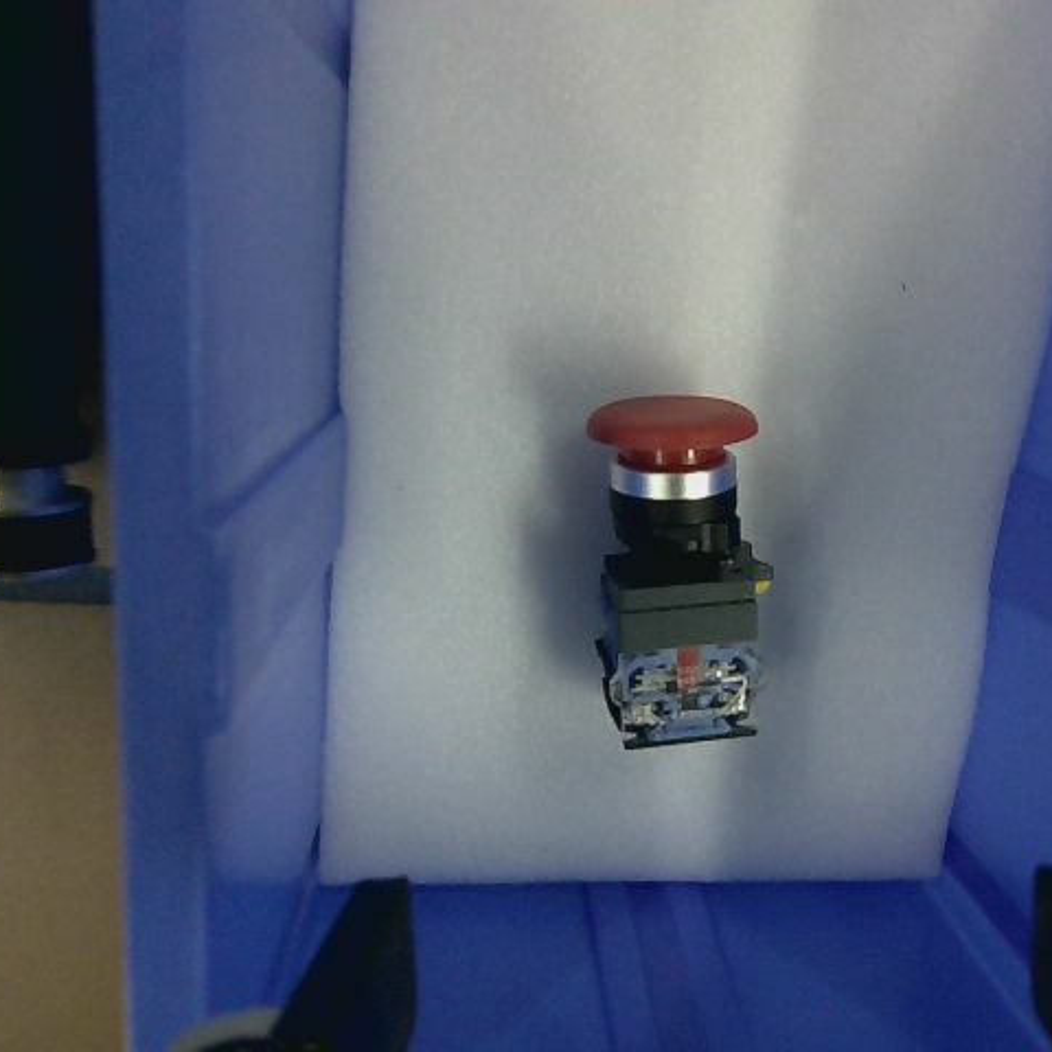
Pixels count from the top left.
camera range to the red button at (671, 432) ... 22.0 centimeters.
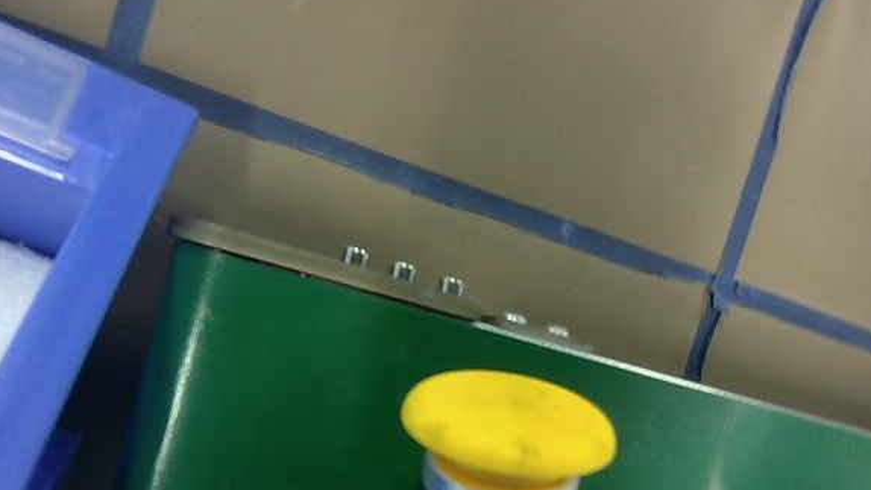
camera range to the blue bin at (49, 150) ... 15.8 centimeters.
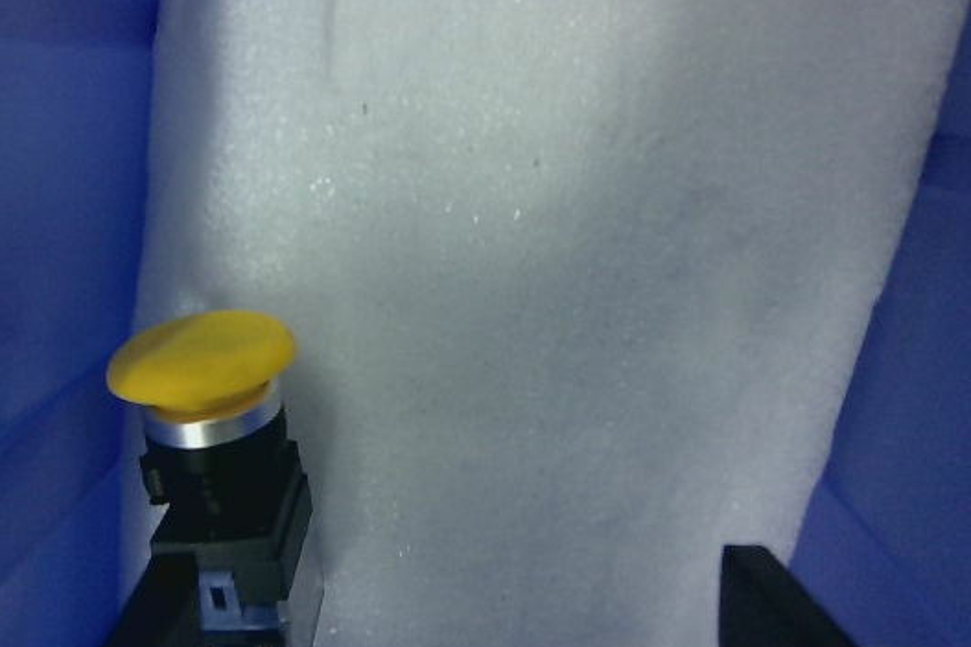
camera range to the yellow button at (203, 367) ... 17.3 centimeters.
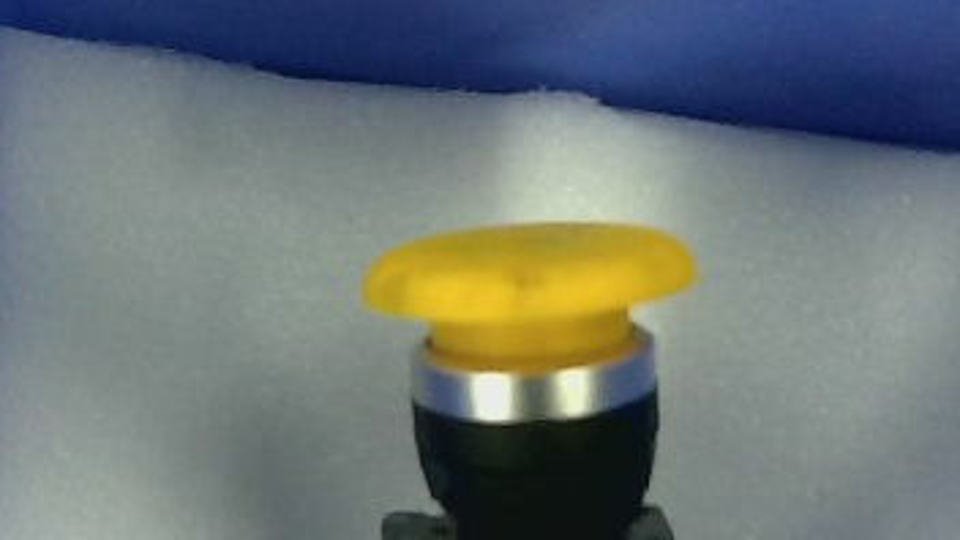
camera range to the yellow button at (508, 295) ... 13.8 centimeters.
